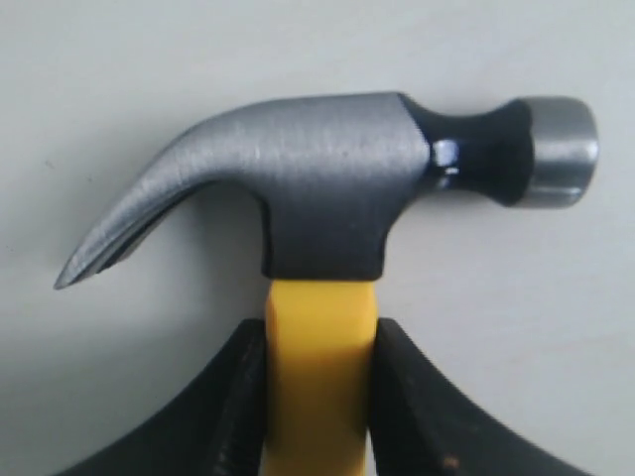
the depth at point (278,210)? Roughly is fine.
91 millimetres

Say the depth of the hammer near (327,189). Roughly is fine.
89 millimetres

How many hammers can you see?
Just one

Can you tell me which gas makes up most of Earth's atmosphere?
Nitrogen

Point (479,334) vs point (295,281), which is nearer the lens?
Point (295,281)

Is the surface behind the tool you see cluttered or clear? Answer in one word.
Clear

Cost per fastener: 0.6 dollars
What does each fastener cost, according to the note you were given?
Each fastener costs 0.6 dollars.

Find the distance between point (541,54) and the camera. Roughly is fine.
114 millimetres

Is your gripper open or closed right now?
My gripper looks partly open, with its fingers on either side of a yellow handle.

